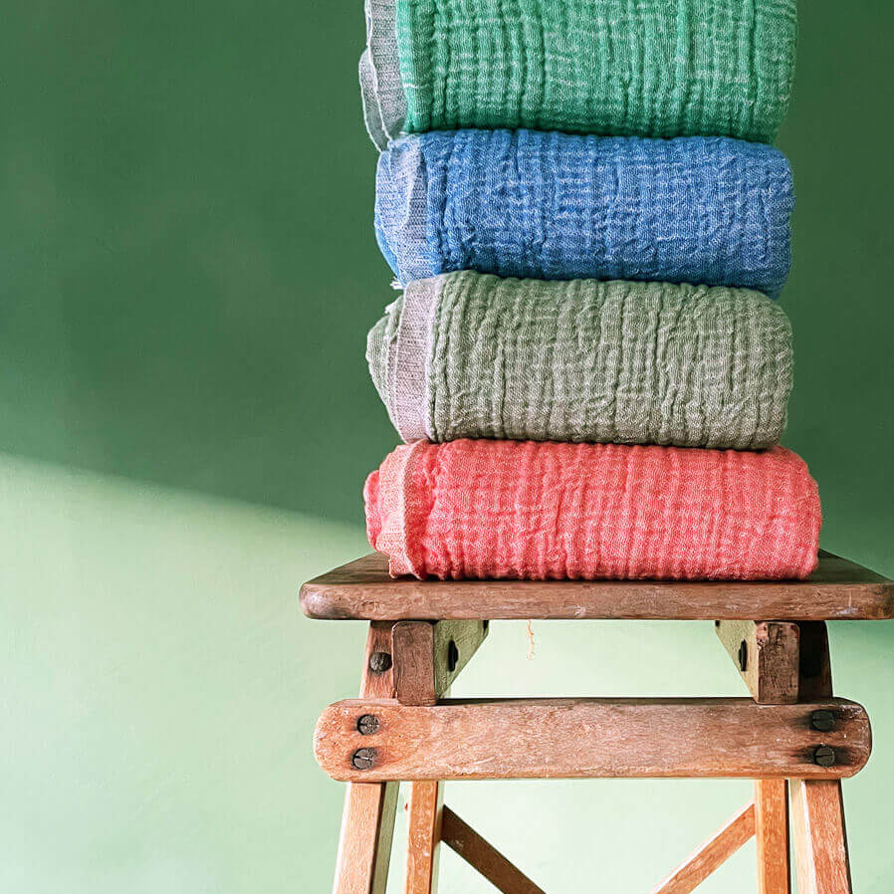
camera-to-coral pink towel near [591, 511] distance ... 93cm
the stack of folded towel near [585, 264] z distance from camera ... 97cm
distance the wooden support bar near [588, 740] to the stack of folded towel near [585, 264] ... 30cm
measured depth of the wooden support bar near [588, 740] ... 95cm
